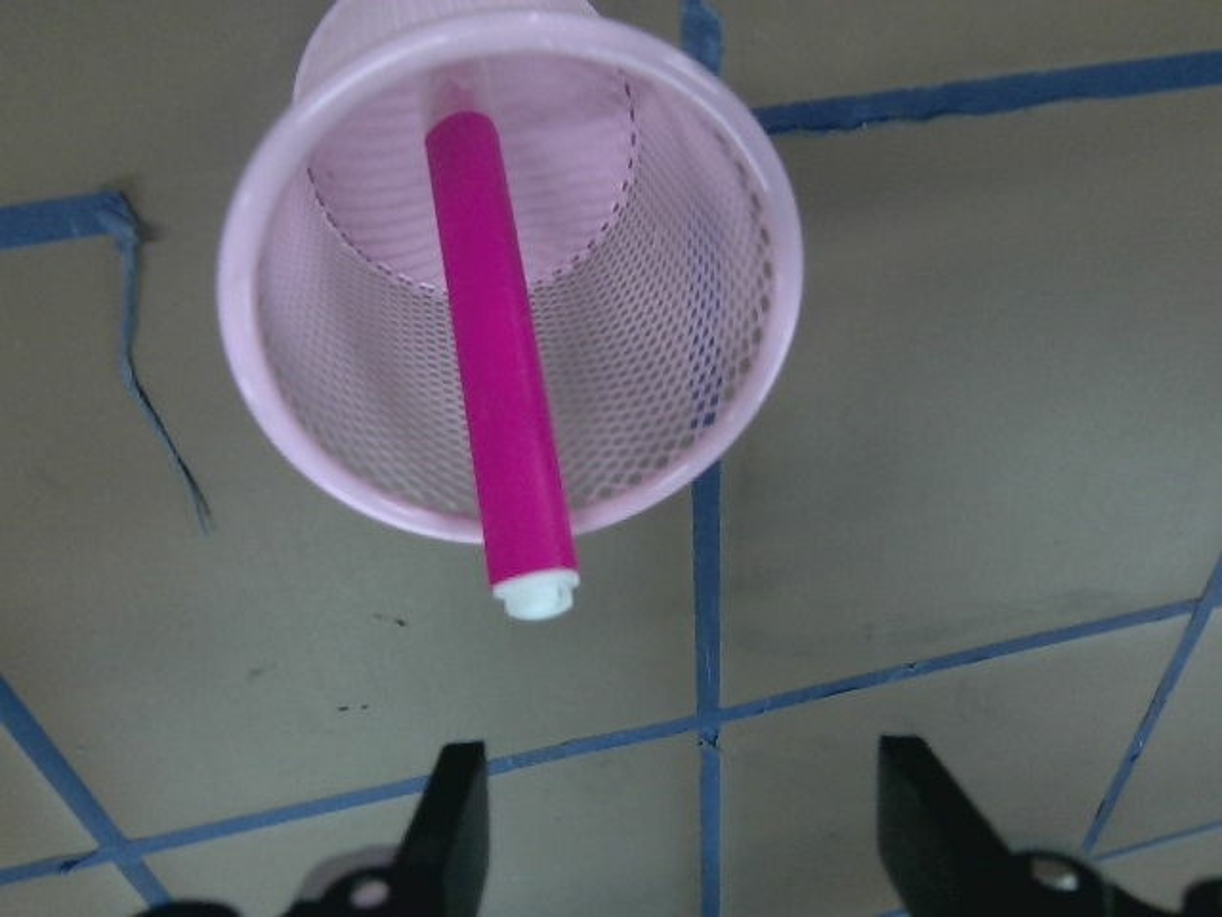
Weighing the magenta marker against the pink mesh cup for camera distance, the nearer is the magenta marker.
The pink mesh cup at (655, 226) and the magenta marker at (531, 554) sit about nine centimetres from each other.
